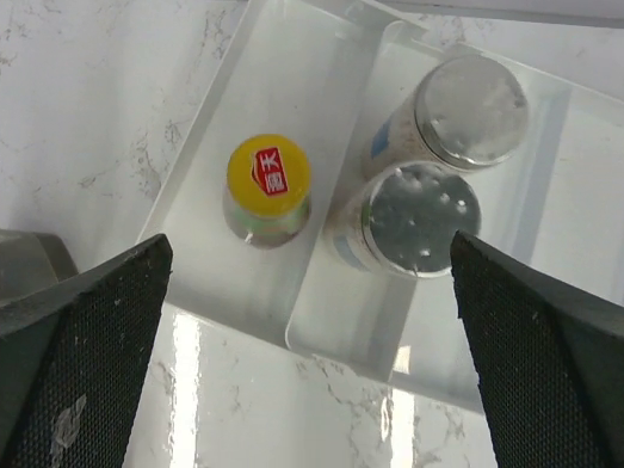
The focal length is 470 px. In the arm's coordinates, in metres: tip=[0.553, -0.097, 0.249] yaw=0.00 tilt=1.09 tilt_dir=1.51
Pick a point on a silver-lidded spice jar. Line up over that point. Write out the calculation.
Silver-lidded spice jar: pixel (464, 118)
Going straight down, the gripper lands at: (281, 265)
Gap right in the picture ≈ 0.083 m
Gap up in the picture ≈ 0.066 m
Picture right, in the arm's axes = (cos(yaw), sin(yaw)) = (cos(0.00), sin(0.00)) = (1.000, 0.000)
Picture up, in the arm's axes = (-sin(yaw), cos(yaw)) = (0.000, 1.000)
Move = gap right × picture right + gap up × picture up = 0.083 × (1.000, 0.000) + 0.066 × (0.000, 1.000) = (0.083, 0.066) m
New position = tip + move = (0.553, -0.097) + (0.083, 0.066) = (0.636, -0.031) m
Distance to move = √(0.083² + 0.066²) = 0.106 m
Lined up already (within 0.02 m)? 0.106 ≥ 0.02, so no
